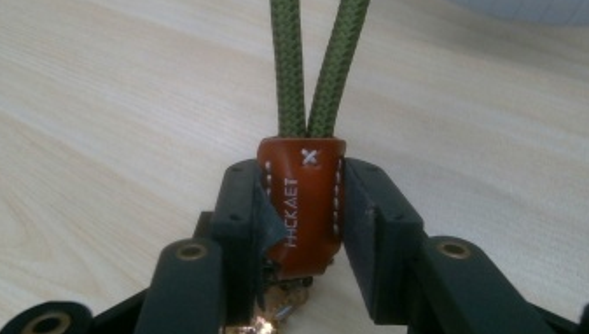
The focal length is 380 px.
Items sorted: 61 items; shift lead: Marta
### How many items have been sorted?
61 items.

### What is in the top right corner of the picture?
It is a pale grey, rounded object with faint ridges, only partly in view.

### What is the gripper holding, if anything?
A brown leather piece on a green cord.

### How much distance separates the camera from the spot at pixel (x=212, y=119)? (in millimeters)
Approx. 180 mm.

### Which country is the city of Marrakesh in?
Marrakesh is in Morocco.

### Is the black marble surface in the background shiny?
It's pale wood grain, not black marble.

